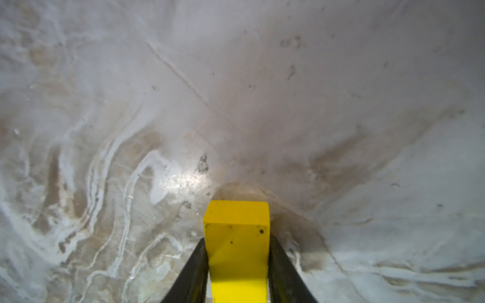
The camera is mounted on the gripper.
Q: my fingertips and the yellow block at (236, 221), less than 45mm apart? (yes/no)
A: Yes
